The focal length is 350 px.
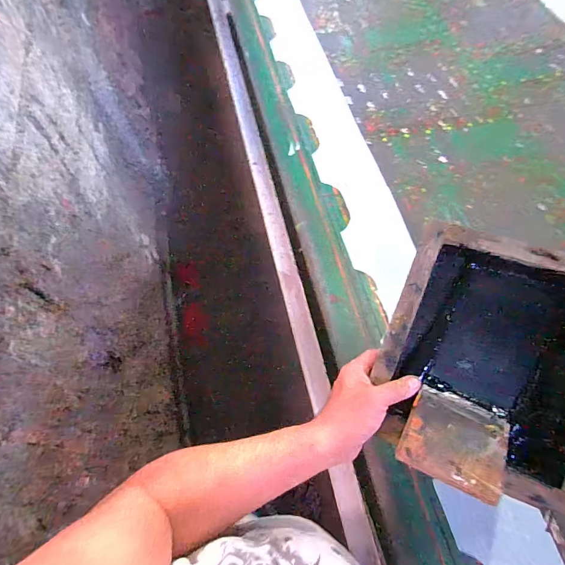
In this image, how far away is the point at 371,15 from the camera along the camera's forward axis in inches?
44.74

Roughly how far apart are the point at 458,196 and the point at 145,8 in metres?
1.759

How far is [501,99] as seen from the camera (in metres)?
0.929

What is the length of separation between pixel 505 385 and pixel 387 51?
1.036m

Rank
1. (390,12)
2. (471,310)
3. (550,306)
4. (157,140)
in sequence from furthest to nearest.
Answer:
(157,140), (390,12), (471,310), (550,306)

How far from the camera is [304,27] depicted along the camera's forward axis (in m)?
1.106

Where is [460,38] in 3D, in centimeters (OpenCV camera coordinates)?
(53.6, -71.9, 105.8)

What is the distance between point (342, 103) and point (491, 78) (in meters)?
0.412

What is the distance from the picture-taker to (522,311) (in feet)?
1.288

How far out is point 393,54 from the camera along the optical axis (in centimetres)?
104.7

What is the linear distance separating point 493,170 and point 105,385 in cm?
101.4

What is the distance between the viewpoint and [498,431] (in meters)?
0.361

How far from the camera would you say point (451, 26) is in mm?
1091

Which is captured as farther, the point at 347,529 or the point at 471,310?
the point at 347,529

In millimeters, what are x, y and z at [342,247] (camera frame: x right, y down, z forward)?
(128, -68, 718)

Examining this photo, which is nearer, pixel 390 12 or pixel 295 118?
pixel 295 118

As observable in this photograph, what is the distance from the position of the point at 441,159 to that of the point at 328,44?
526 millimetres

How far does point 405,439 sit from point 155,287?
3.612 ft

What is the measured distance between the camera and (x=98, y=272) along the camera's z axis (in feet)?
3.053

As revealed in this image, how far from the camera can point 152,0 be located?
176.8cm

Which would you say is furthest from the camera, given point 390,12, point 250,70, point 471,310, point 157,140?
point 157,140

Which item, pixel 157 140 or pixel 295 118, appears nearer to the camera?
pixel 295 118

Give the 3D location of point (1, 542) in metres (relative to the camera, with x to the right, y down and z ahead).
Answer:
(-0.347, 0.327, 0.441)
